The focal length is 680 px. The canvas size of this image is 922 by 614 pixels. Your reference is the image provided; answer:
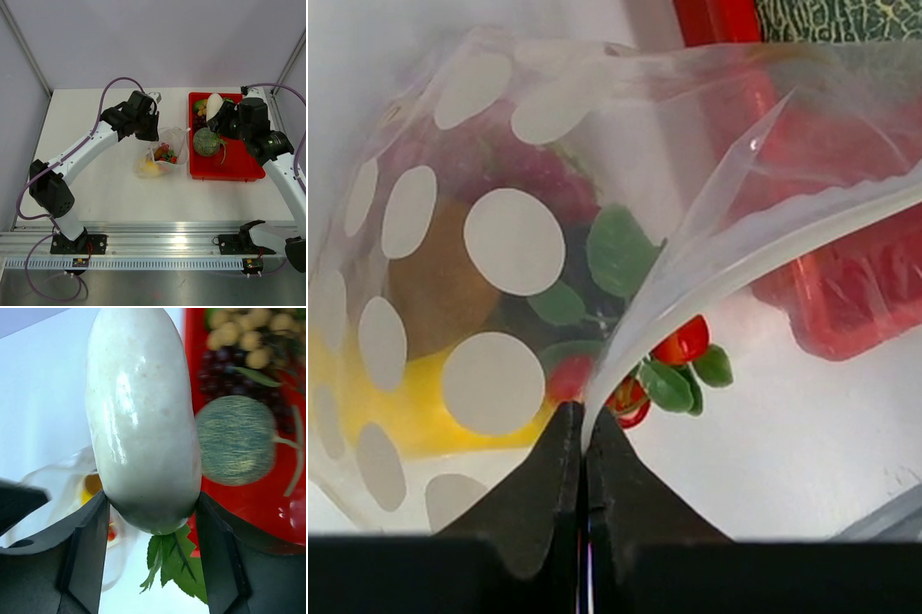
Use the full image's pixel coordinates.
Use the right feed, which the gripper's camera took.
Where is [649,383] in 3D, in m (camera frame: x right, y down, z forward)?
(0.013, 0.030, 0.262)

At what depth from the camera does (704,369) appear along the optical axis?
0.267 meters

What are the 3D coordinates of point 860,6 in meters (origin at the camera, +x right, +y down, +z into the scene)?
(0.088, -0.108, 0.248)

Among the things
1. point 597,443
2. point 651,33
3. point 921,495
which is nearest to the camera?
point 597,443

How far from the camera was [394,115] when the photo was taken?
11.37 inches

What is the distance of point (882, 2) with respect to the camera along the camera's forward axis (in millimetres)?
246

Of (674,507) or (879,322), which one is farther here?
(879,322)

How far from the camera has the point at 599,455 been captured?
0.110m

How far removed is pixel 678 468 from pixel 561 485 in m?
0.296

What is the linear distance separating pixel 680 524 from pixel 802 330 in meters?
0.240

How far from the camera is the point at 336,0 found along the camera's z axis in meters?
0.288

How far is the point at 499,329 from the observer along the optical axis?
0.193 metres

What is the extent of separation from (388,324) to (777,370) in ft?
0.798

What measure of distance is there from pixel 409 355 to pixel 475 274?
0.114 feet

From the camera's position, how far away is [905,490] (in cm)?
44.2

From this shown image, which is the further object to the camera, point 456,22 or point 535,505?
point 456,22

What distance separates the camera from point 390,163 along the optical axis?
0.851ft
